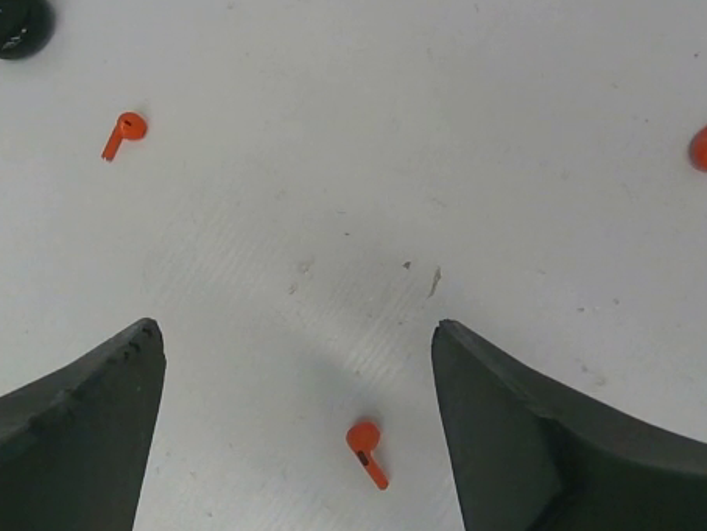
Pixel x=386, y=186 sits 0.32 metres from the camera.
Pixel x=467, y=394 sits 0.12 metres from the camera.
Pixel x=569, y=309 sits 0.30 metres from the camera.
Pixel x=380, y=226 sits 0.32 metres from the camera.
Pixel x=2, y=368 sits 0.33 metres from the camera.
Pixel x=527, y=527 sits 0.09 metres from the camera.
